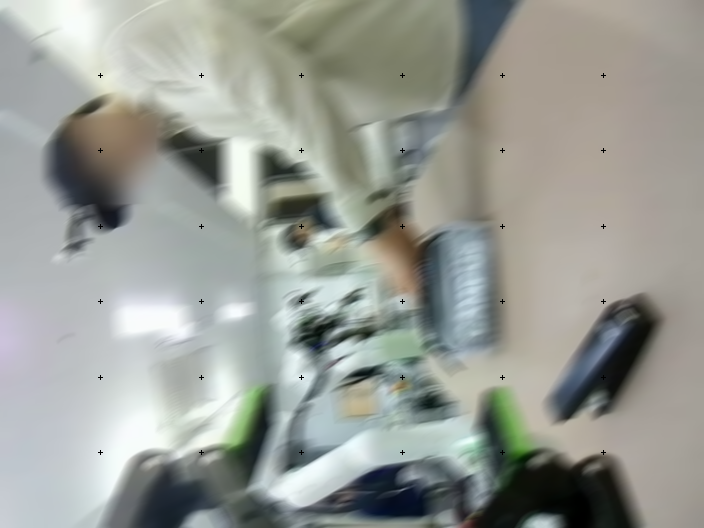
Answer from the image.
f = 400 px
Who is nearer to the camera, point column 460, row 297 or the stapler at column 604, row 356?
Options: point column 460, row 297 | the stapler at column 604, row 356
the stapler at column 604, row 356
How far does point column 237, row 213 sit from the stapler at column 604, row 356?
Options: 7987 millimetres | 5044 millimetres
5044 millimetres
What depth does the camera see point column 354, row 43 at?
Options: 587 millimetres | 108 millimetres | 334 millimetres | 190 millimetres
587 millimetres
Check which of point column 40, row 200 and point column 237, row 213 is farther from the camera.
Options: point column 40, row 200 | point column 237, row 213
point column 237, row 213
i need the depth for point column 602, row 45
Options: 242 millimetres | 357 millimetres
242 millimetres
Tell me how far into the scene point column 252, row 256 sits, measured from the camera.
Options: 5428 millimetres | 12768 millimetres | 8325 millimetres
5428 millimetres
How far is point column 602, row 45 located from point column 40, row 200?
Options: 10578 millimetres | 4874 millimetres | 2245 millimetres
2245 millimetres
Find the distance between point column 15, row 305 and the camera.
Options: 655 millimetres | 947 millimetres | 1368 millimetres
1368 millimetres
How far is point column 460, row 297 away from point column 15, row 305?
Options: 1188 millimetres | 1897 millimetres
1897 millimetres
